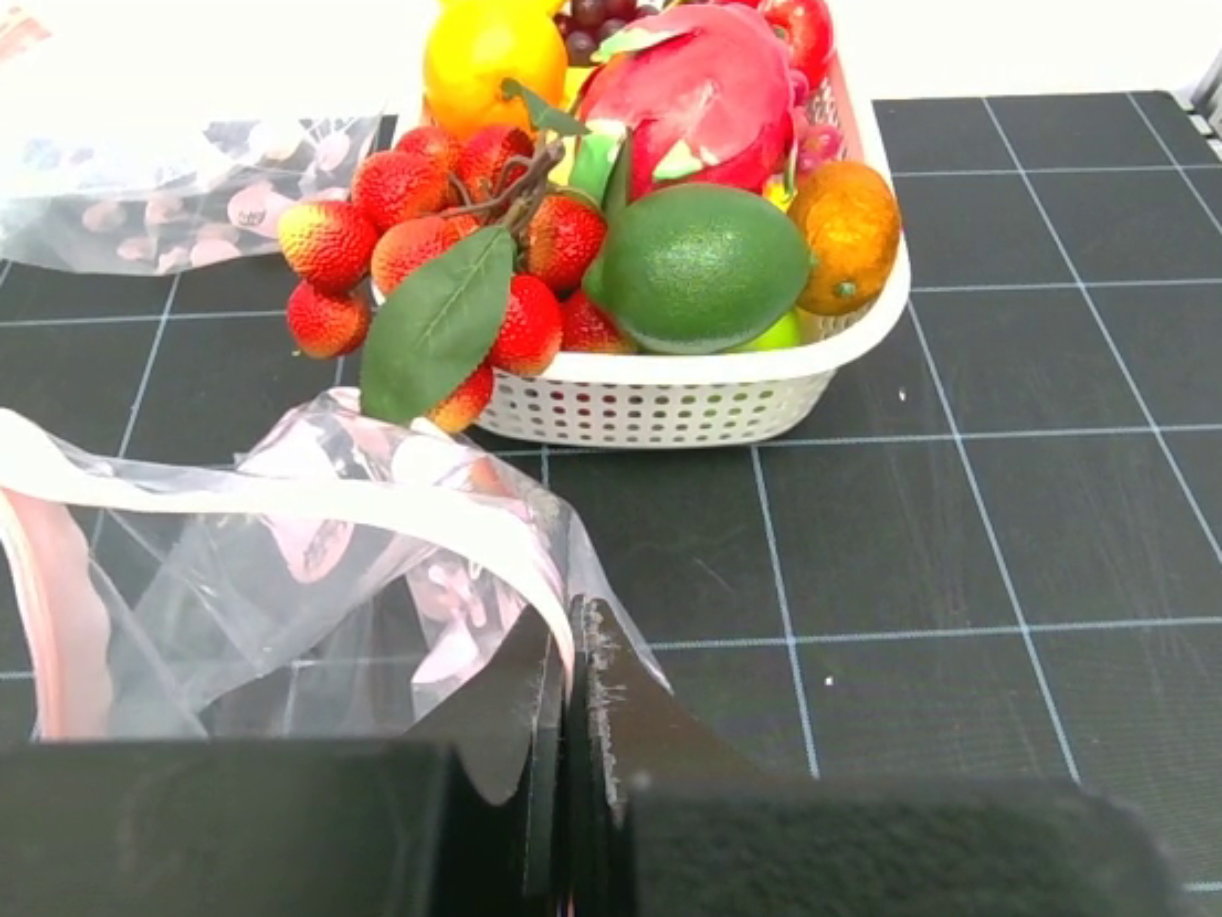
If a divider is placed between the glossy green round fruit seen at (697, 270) and the smooth green leaf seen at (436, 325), on which side of it in the image does the smooth green leaf end up, right or left? Answer: left
If the camera photo were rotated 180 degrees, which side of the pink dragon fruit seen at (706, 93) would the smooth green leaf appear on: right or left? Answer: right
